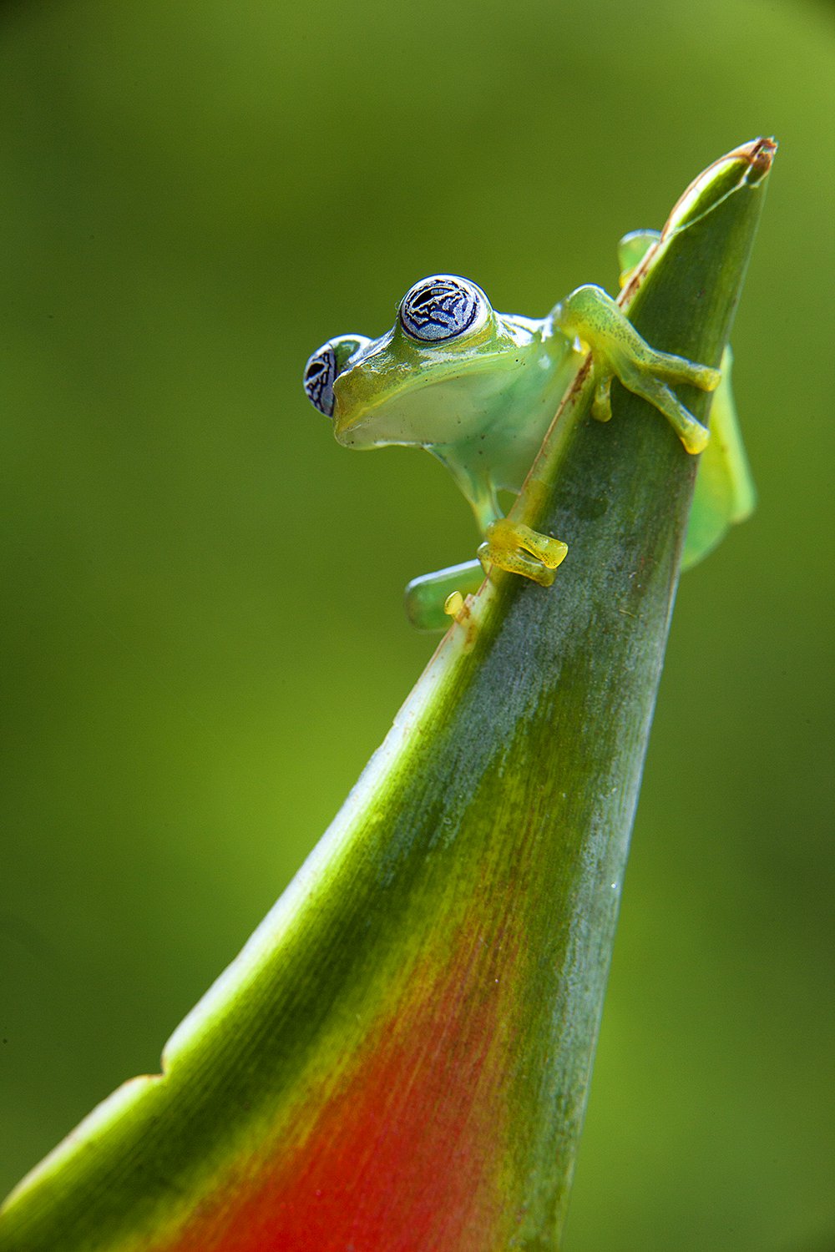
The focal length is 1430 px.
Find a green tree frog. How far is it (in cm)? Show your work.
Pixel: (511, 408)
Edge pixels: (305, 382), (740, 442)
Size in the image = sqrt((740 - 305)**2 + (442 - 382)**2) = 439 px
True size ~ 2.2 cm
Distance from the camera = focal length * true size / size in the image = 1430 * 2.2 / 439 = 7.2 cm
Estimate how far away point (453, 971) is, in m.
0.051
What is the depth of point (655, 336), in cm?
6.1
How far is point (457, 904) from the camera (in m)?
0.052
